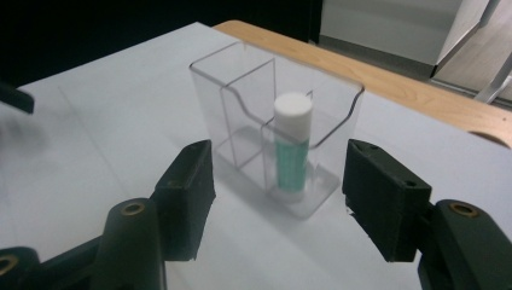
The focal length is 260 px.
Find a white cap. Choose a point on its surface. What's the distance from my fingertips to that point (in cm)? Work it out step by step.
Where the fingertips would meet: pixel (276, 160), depth ~ 11.2 cm
White cap: pixel (292, 104), depth ~ 20.3 cm
Ahead = object depth - fingertip depth = 20.3 - 11.2 = 9.1 cm
Right of the fingertips ~ 2.0 cm
Down from the fingertips ~ -3.7 cm
Distance = sqrt(ahead**2 + right**2 + down**2) = sqrt(9.1**2 + 2.0**2 + (-3.7)**2) = 10.0 cm
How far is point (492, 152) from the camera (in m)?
0.253
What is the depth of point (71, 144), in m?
0.312
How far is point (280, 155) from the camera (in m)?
0.188
